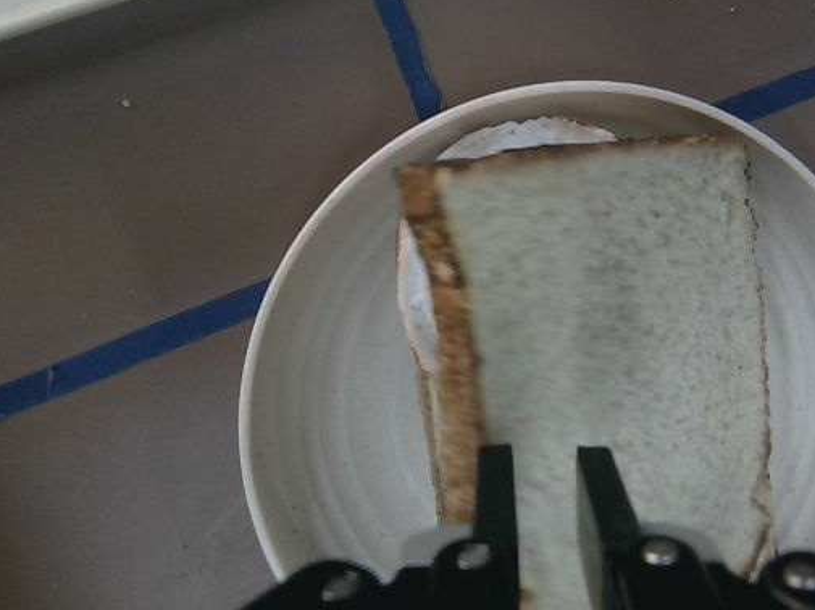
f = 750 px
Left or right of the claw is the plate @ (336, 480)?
left
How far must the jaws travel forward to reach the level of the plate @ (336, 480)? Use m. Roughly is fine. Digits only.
0.07
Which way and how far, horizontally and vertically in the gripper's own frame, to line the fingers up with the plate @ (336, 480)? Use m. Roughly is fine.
left 0.06, down 0.03
